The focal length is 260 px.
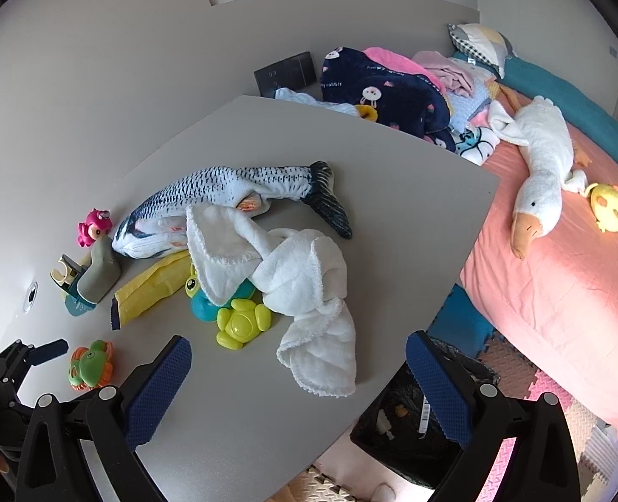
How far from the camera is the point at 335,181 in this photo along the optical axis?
26.1 cm

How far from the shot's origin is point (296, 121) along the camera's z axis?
0.349 meters

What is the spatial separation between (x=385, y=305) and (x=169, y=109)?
46.9 centimetres

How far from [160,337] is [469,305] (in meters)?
1.029

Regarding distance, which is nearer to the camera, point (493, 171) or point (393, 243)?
point (393, 243)

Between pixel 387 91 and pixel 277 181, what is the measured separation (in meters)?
0.377

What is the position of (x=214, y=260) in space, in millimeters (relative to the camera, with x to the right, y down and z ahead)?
(-55, 5, 147)

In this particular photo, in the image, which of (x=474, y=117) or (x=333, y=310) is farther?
(x=474, y=117)

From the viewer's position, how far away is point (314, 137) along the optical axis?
1.037 ft

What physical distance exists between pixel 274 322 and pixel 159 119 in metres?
0.422

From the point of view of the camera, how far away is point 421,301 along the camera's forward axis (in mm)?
179

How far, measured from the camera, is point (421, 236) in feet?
0.688

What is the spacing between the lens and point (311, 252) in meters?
0.152

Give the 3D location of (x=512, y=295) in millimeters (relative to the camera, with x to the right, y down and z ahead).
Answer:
(616, 123, 600)

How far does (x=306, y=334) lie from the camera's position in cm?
14.3

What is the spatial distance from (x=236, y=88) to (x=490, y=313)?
0.975 metres

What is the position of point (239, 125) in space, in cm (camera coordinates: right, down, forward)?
(-11.0, -20.5, 37.8)

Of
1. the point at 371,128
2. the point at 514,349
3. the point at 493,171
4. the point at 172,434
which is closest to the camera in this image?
the point at 172,434

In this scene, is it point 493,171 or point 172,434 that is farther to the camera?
point 493,171

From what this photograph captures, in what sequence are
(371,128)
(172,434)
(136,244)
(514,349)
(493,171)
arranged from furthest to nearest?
(514,349), (493,171), (371,128), (136,244), (172,434)

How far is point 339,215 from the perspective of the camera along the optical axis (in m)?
0.219

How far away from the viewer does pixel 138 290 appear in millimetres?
195

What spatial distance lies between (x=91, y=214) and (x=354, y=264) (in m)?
0.342
